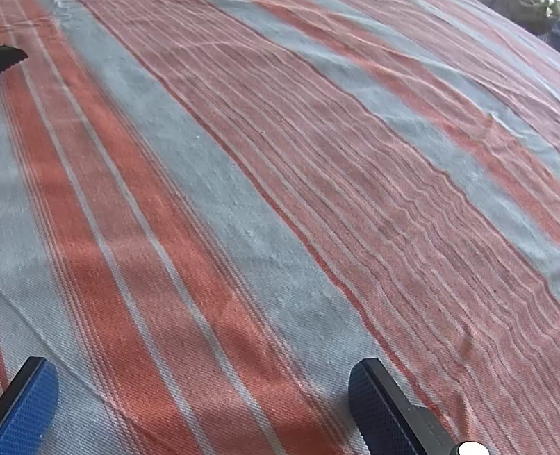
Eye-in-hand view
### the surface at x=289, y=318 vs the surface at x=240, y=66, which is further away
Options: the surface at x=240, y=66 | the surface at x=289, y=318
the surface at x=240, y=66

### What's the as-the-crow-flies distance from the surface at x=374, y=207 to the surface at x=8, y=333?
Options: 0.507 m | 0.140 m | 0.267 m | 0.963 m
0.140 m

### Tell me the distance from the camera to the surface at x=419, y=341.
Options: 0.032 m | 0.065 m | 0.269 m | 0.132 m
0.132 m

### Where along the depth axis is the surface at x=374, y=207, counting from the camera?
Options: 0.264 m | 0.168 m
0.168 m

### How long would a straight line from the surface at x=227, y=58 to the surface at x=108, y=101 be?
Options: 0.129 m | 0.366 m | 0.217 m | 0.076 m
0.076 m

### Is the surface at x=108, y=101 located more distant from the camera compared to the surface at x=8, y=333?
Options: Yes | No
Yes

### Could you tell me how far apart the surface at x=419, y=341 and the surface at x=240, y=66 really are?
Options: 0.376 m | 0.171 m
0.171 m

